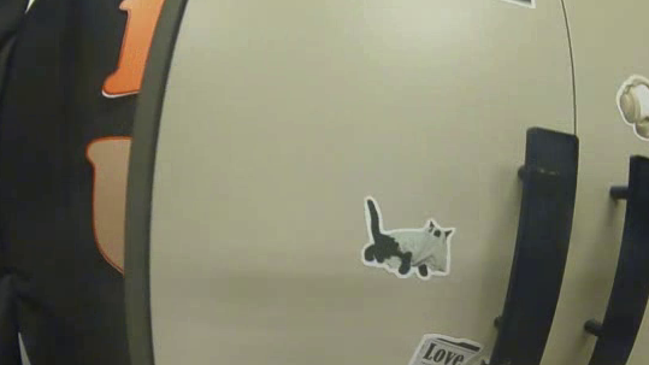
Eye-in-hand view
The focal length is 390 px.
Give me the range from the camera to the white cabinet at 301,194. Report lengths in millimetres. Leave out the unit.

197

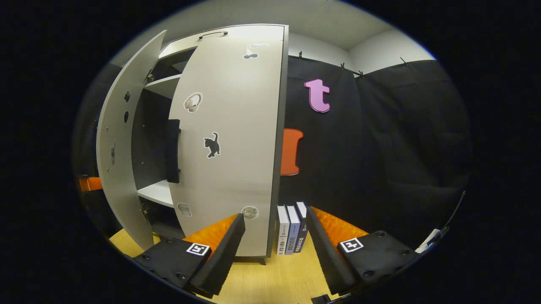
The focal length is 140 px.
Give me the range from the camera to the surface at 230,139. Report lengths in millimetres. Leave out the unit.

294

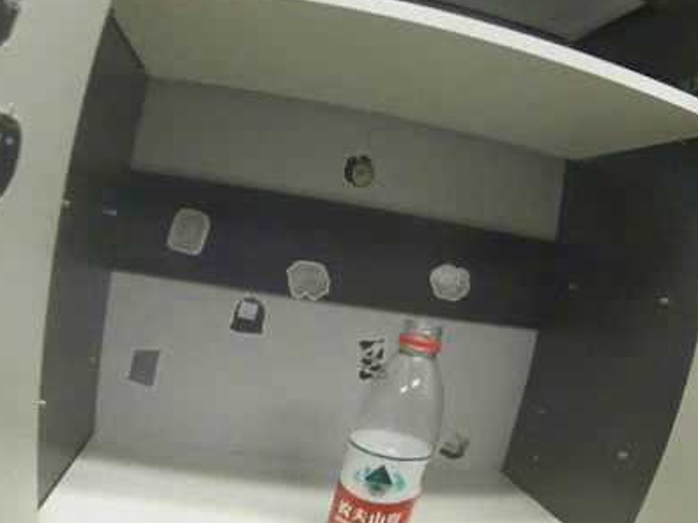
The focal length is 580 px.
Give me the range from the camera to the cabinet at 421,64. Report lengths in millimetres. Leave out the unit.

431

